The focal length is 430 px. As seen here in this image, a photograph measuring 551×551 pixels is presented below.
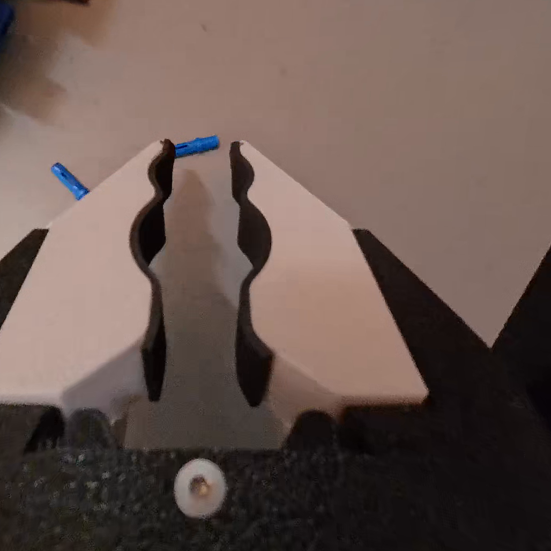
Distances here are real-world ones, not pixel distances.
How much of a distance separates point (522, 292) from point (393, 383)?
0.153 m

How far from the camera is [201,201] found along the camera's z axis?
0.555 feet

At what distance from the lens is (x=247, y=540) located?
53 millimetres

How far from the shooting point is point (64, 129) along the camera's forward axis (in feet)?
0.509

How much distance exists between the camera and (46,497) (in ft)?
0.169

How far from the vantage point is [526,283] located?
0.667 feet

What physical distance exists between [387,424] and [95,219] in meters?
0.069

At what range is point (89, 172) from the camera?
0.158m

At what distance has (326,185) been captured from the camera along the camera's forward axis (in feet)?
0.602

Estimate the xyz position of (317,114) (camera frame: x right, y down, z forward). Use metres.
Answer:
(0.017, -0.073, 0.184)

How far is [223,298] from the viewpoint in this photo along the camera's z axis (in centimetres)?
17.0

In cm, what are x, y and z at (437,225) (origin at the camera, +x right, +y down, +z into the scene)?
(6.5, -2.5, 19.5)

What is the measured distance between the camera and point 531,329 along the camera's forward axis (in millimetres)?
206

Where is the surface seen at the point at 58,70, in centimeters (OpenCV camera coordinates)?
(-9.1, -8.7, 15.5)
